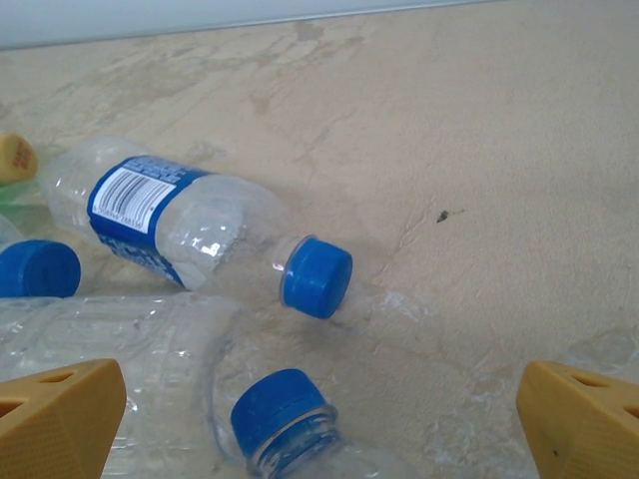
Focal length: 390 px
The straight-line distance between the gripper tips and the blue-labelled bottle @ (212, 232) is 0.08 metres.
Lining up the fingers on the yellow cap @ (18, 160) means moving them 0.19 metres to the left and 0.01 metres up.
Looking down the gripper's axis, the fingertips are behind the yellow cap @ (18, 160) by 0.17 metres.
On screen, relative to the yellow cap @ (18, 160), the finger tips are lower.
